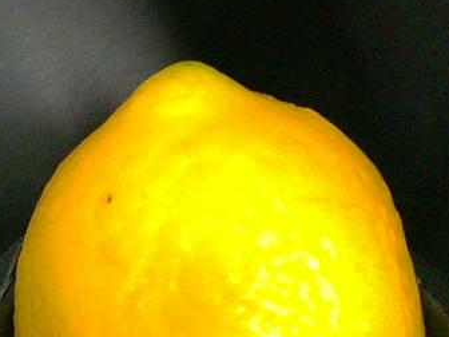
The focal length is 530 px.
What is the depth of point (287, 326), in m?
0.064
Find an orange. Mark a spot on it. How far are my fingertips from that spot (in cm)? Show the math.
Where the fingertips would meet: at (200, 259), depth: about 10.0 cm
Orange: at (217, 286), depth: about 6.4 cm
Forward = object depth - fingertip depth = 6.4 - 10.0 = -3.6 cm
Right of the fingertips: about -0.1 cm
Down from the fingertips: about -0.5 cm
Distance = sqrt(forward^2 + right^2 + down^2) = sqrt((-3.6)^2 + (-0.1)^2 + (-0.5)^2) = 3.6 cm
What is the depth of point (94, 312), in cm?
6.6
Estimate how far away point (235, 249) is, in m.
0.066
